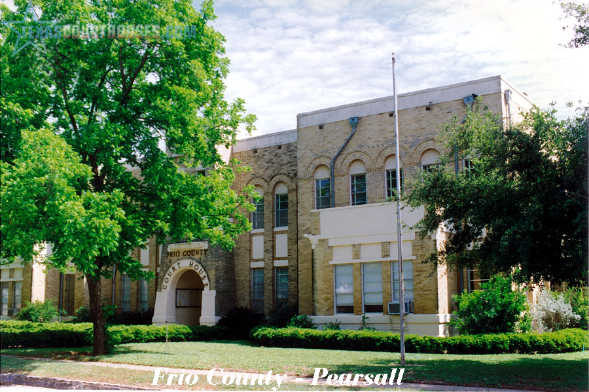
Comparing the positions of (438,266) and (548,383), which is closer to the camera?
(548,383)

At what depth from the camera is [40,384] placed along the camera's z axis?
14352 millimetres

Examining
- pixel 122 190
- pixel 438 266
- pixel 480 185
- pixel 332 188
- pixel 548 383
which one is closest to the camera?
pixel 548 383

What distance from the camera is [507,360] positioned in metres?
16.3

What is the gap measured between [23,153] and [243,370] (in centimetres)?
790

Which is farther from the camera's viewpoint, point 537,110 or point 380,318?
point 380,318

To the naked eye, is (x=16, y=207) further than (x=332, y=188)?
No

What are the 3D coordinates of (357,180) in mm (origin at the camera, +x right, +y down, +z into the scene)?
(2869, -713, 26297)

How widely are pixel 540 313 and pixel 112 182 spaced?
16049 mm

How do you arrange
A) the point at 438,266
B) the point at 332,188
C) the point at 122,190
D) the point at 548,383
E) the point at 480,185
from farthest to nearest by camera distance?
the point at 332,188 > the point at 438,266 > the point at 122,190 > the point at 480,185 > the point at 548,383

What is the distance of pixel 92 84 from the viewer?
17.6 metres

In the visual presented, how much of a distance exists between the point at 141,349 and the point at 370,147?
12.8 m

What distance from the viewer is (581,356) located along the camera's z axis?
55.8 feet

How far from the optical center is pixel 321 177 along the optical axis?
27219 millimetres

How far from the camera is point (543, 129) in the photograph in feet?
45.7

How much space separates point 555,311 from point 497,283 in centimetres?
302

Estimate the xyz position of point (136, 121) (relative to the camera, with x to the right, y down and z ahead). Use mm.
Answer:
(-5012, -2366, 18359)

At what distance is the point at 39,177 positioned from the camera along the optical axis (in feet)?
47.3

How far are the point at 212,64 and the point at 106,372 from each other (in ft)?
33.3

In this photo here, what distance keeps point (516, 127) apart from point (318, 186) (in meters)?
13.4

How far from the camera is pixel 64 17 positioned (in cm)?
1688

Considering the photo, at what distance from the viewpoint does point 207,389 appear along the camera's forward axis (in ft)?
41.2

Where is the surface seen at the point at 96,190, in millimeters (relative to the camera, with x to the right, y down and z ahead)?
(-6236, -186, 18234)
